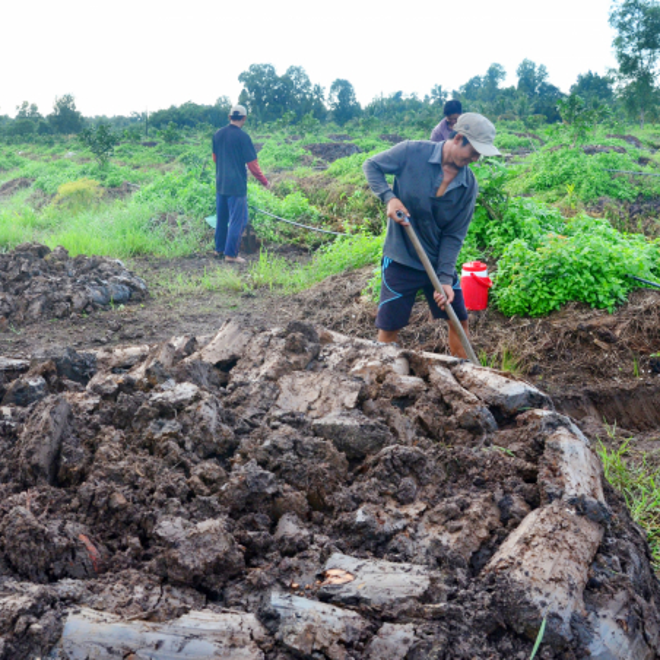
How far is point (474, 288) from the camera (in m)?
4.80
